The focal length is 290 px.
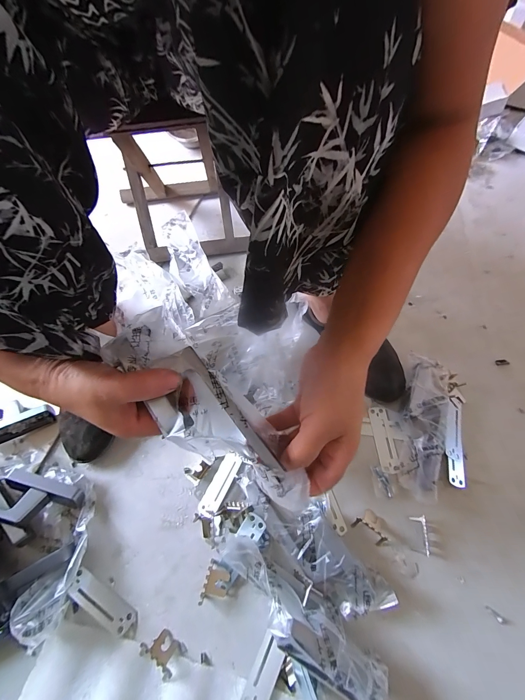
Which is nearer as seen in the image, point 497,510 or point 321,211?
point 321,211

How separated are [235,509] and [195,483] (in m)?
0.068

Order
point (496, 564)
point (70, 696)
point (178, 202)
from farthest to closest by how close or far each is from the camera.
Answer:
point (178, 202)
point (496, 564)
point (70, 696)

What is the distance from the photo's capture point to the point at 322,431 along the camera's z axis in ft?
0.721

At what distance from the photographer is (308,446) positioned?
22.4 cm

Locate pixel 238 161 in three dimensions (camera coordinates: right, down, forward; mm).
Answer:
(-18, -141, 220)

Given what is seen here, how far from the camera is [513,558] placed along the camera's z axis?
36.6cm

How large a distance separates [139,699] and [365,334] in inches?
17.42

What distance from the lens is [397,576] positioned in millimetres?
359

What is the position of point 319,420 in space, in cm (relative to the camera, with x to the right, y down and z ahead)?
(4.3, 5.3, 22.2)

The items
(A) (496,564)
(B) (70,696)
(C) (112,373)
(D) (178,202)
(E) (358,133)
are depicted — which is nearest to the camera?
(E) (358,133)

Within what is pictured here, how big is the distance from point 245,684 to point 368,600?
15.9 centimetres

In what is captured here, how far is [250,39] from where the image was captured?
14.9 cm

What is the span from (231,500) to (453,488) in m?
0.302

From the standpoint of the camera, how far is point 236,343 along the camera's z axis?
515mm

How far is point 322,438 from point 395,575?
0.911ft

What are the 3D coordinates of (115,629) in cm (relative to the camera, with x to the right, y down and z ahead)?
(-17.0, 32.4, 34.1)

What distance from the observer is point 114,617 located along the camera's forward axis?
0.348 m

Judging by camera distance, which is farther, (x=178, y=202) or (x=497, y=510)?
(x=178, y=202)

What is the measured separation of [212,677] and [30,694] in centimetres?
19.2

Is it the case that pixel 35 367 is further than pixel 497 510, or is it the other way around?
pixel 497 510

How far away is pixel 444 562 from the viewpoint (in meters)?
0.365

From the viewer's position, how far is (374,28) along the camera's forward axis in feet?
0.472
